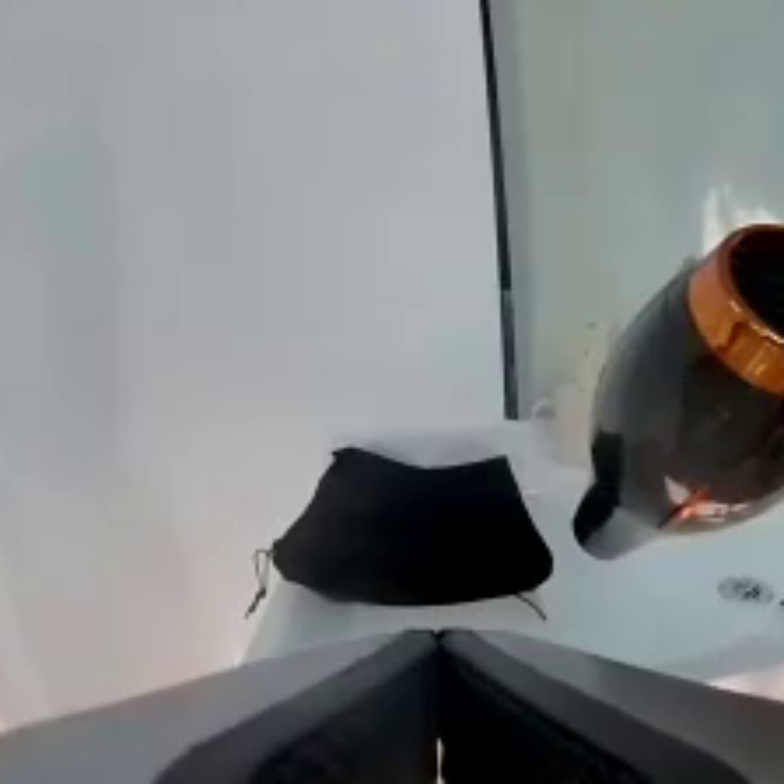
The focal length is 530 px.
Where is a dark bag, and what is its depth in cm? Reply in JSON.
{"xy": [404, 537], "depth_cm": 49.3}
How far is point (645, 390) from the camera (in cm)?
18.1
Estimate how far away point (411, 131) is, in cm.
69.2
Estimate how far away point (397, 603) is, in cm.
39.5
